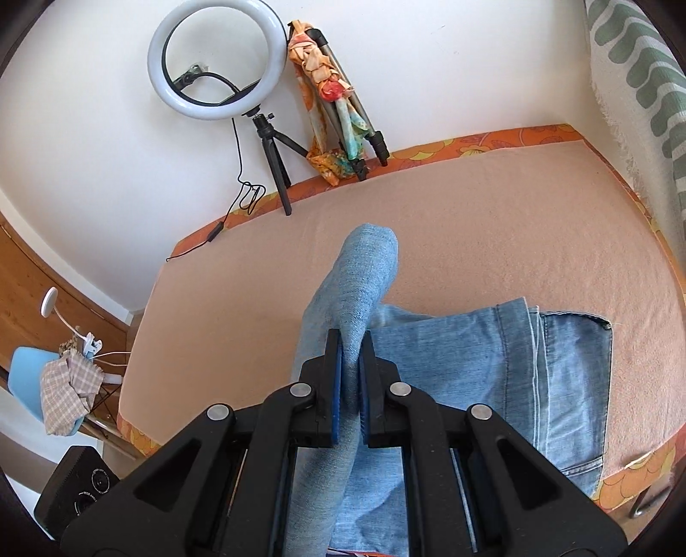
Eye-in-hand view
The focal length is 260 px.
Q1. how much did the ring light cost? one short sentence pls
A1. Can't tell the ring light's price from a photo.

Q2. Compare pixel 456,356 with pixel 137,297: which one is closer to the camera?
A2. pixel 456,356

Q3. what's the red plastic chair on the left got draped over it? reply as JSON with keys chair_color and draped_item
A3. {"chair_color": "blue, not red", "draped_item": "checked cloth"}

Q4. Depth reading at pixel 492,318?
A4. about 20.3 cm

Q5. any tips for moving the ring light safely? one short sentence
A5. Hold it by the tripod stand rather than the ring, and keep its cable from snagging.

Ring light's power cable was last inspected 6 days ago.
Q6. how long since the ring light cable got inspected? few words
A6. 6 days

